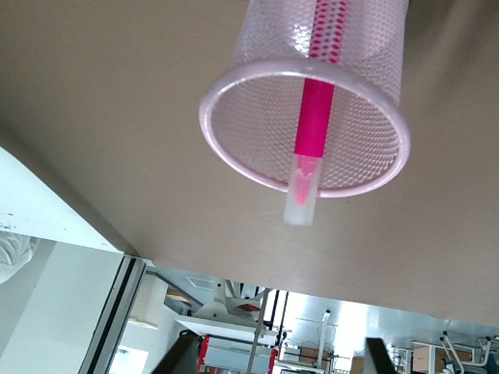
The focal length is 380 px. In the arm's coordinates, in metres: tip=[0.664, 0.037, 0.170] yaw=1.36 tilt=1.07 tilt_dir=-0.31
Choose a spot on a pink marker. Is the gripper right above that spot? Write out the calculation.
Pink marker: at (328, 23)
Spot straight below the gripper: (305, 221)
Error right in the image ≈ 0.001 m
Error up in the image ≈ 0.081 m
Image right, in the arm's axes = (cos(yaw), sin(yaw)) = (cos(1.36), sin(1.36)) = (0.209, 0.978)
Image up, in the arm's axes = (-sin(yaw), cos(yaw)) = (-0.978, 0.209)
Move = error right · image right + error up · image up = 0.001 · (0.209, 0.978) + 0.081 · (-0.978, 0.209) = (-0.079, 0.018) m
Target = tip + move = (0.664, 0.037) + (-0.079, 0.018) = (0.585, 0.055) m
Length of the move = √((-0.079)² + 0.018²) = 0.081 m
Lined up (within 0.02 m)? 0.081 ≥ 0.02, so no
